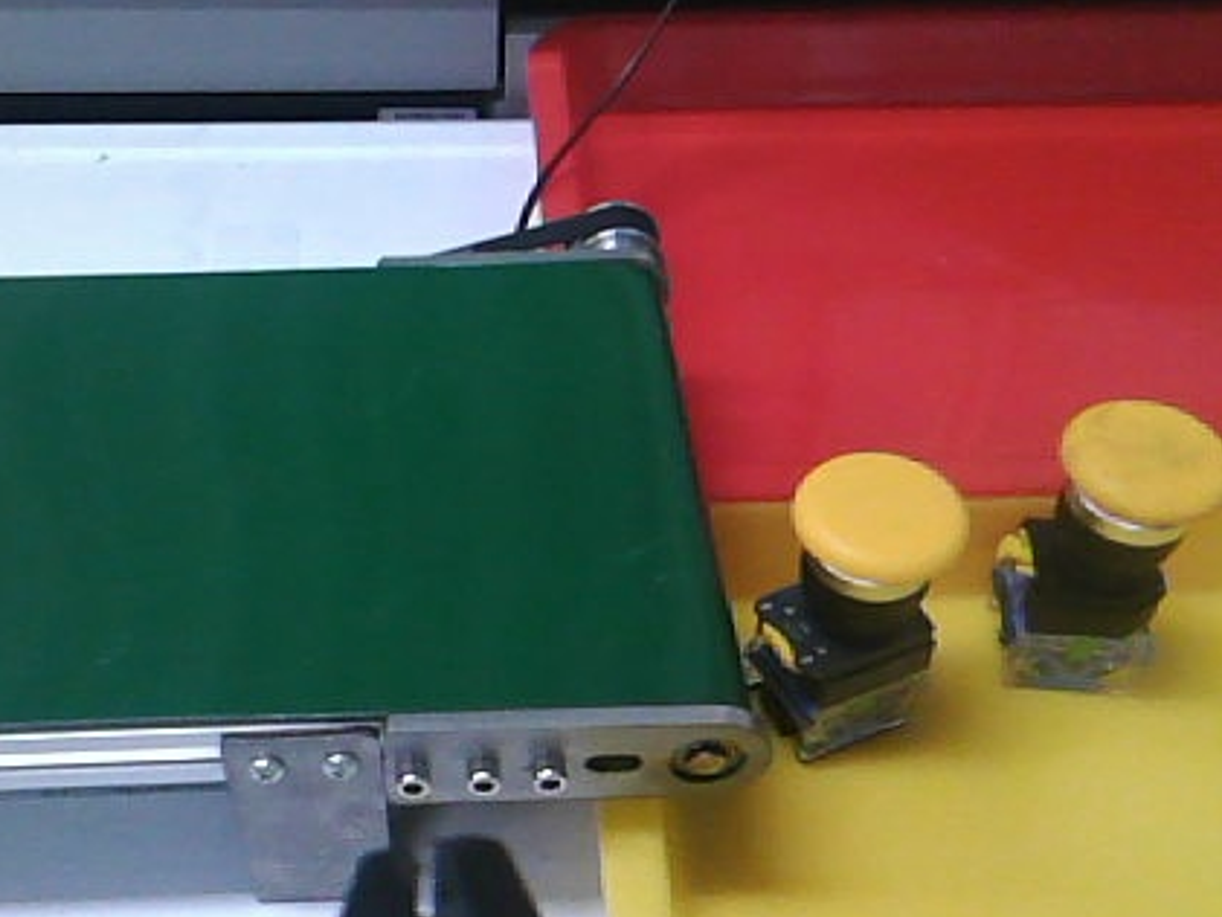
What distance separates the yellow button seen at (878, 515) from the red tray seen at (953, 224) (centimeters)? roughly 23.9 cm
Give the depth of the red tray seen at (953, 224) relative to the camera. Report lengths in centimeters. roughly 51.1 cm
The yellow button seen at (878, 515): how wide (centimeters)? roughly 3.7 cm
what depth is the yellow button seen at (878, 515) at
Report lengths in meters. roughly 0.317 m
